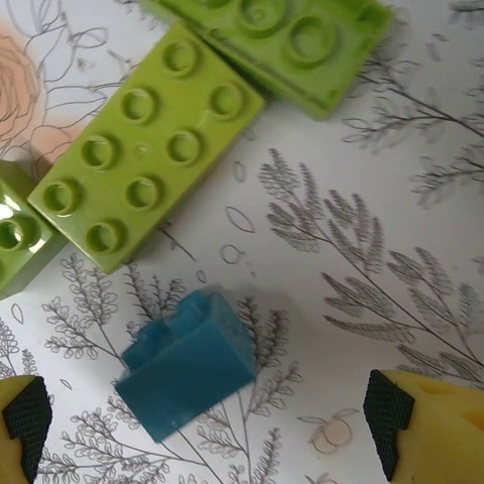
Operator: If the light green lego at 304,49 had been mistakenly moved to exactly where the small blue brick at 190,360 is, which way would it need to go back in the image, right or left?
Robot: right
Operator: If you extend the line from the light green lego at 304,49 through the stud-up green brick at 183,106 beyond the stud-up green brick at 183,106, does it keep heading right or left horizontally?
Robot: left
